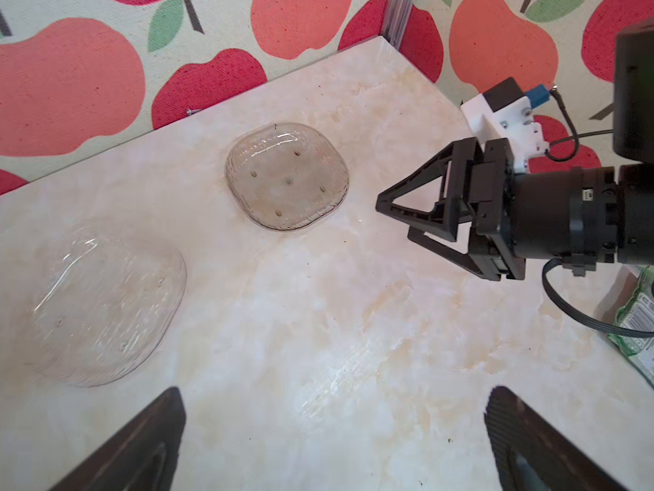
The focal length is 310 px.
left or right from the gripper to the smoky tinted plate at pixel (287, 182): Left.
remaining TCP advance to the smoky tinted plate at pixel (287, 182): 0.326 m.
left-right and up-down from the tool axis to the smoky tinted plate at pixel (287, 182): 0.059 m to the left / 0.049 m down.
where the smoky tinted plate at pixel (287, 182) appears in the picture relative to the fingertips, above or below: Above.
